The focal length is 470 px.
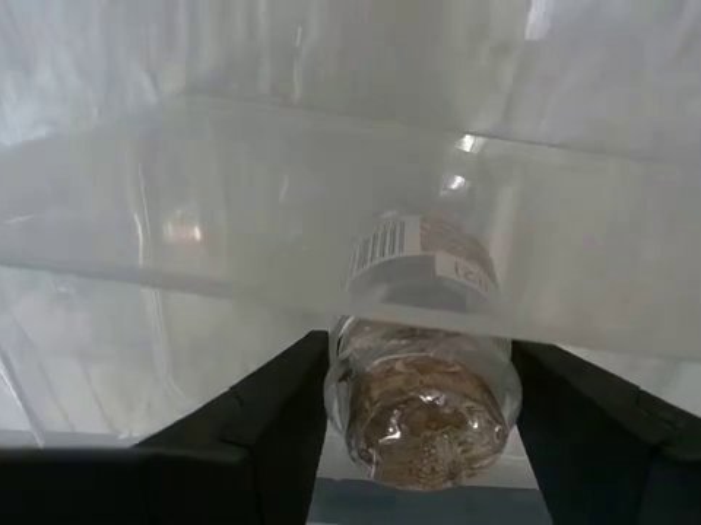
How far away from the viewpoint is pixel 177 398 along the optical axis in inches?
7.57

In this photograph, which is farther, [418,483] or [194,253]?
[194,253]

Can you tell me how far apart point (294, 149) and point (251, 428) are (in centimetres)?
8.3

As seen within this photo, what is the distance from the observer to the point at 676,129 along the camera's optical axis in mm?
118

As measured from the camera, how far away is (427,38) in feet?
0.371

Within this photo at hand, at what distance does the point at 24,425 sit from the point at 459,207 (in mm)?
206

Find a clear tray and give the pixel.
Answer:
(197,277)

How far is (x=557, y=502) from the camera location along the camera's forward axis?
3.13 inches

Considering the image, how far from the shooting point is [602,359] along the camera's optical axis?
16.0 cm

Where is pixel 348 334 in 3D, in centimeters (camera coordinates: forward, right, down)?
(9.1, 0.0, 1.4)

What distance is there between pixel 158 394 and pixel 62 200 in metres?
0.086

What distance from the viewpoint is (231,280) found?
155 millimetres

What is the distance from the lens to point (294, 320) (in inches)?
6.37

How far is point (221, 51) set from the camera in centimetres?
11.9

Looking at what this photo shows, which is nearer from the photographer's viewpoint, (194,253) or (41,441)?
(194,253)

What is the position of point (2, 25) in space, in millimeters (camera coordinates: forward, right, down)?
(121, -85, -58)

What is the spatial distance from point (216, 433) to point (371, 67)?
9.3 cm

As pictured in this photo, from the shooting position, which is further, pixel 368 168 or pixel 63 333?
pixel 63 333
